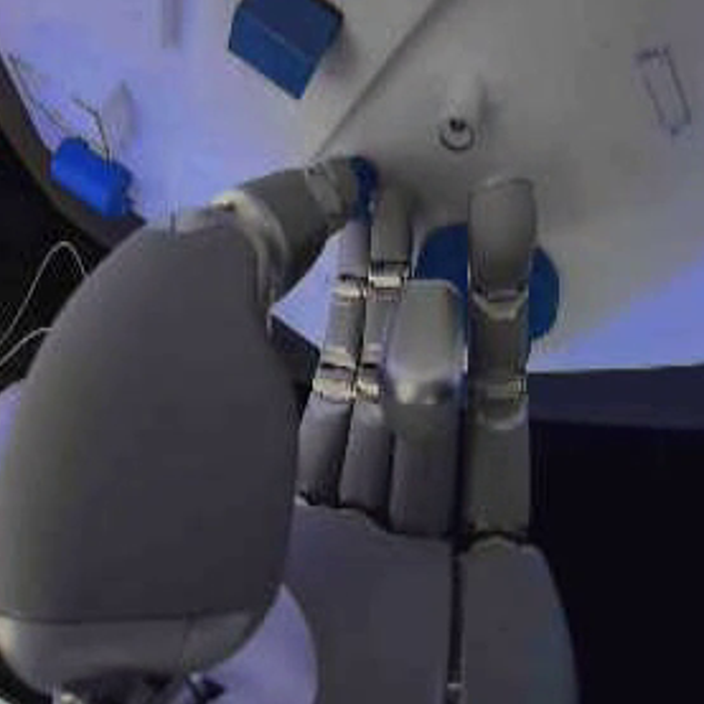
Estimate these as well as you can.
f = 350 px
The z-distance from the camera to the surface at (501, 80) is 7 cm.
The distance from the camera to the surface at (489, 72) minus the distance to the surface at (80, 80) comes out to -4 cm.
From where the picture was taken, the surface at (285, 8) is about 6 cm away.
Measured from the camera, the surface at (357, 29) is 7 cm away.
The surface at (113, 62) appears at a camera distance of 10 cm.
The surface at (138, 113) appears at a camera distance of 14 cm.
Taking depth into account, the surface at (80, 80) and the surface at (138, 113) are 4 cm apart.
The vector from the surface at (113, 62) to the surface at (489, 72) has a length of 15 cm.
